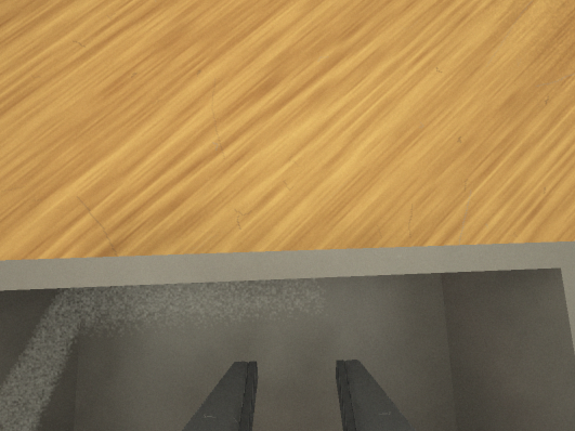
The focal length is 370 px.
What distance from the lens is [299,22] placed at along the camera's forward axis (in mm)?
139

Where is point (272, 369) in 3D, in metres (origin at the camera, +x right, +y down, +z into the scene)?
(-0.005, 0.048, 0.116)

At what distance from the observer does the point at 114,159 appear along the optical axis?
126 millimetres

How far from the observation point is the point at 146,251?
12.2cm

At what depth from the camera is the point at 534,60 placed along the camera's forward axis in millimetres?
143

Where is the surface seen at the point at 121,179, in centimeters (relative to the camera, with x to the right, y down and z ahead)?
(-5.6, -1.2, 12.5)

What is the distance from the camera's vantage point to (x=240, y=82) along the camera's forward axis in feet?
0.439

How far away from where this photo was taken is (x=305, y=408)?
0.377 ft

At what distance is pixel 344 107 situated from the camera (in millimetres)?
135

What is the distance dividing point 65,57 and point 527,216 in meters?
0.176

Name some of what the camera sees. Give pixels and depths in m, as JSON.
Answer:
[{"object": "bin", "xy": [172, 343], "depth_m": 0.116}]

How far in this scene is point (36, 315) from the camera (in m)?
0.093

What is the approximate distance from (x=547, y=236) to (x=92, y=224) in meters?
0.159

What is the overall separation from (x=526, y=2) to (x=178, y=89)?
0.145 m

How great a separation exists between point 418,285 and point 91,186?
0.375 ft
